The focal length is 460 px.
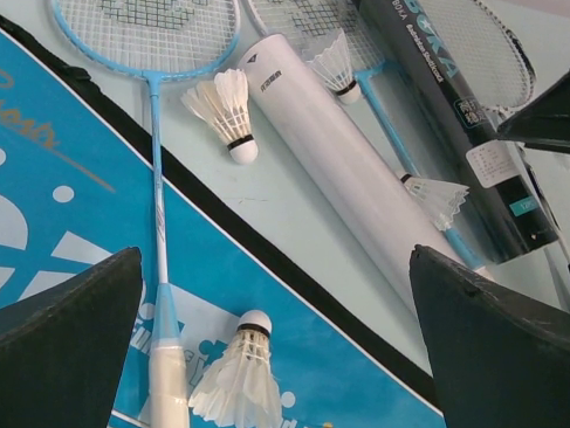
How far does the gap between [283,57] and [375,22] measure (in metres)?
0.170

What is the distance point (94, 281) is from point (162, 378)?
0.230 meters

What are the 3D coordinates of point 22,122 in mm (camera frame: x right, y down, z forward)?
(-220, -77, 378)

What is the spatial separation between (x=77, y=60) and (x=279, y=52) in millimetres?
193

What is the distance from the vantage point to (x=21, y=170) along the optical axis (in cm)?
36.5

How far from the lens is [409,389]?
393 millimetres

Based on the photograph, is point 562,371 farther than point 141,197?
No

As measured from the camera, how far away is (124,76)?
1.444ft

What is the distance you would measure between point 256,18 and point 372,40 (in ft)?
0.512

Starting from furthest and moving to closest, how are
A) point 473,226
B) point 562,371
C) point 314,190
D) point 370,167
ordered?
point 473,226
point 314,190
point 370,167
point 562,371

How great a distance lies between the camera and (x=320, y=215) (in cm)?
45.2

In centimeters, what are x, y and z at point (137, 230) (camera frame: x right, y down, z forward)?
(-12.2, 1.4, 37.6)

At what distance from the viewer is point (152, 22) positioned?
47.1 centimetres

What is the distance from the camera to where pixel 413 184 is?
0.471 m

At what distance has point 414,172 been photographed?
1.674 feet

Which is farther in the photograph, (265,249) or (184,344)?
(265,249)

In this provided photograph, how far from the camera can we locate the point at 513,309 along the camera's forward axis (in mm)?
94

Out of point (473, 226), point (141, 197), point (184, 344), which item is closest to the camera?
point (184, 344)

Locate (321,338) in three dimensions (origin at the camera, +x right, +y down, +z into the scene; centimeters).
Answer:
(3.1, 10.5, 38.9)

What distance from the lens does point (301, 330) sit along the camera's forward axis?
1.270 ft

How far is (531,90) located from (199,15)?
1.541 ft

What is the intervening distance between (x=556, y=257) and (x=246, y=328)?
1.298 ft

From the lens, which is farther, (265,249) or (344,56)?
(344,56)
